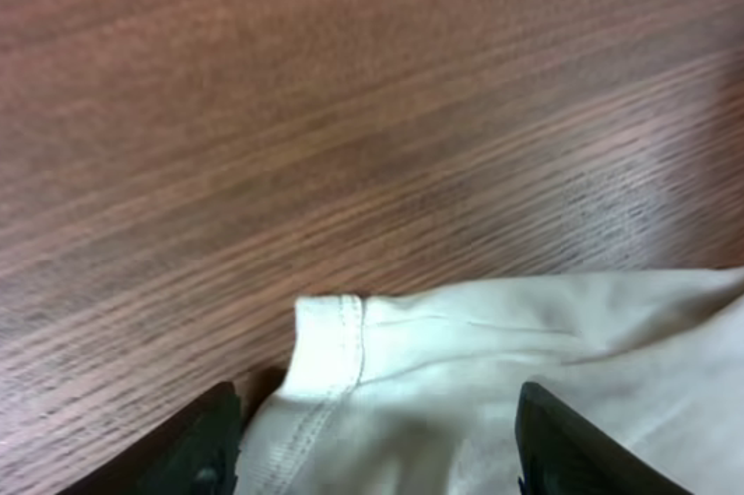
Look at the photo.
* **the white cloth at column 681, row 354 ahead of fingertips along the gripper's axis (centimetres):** 2.9
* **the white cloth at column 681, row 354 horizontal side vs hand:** right
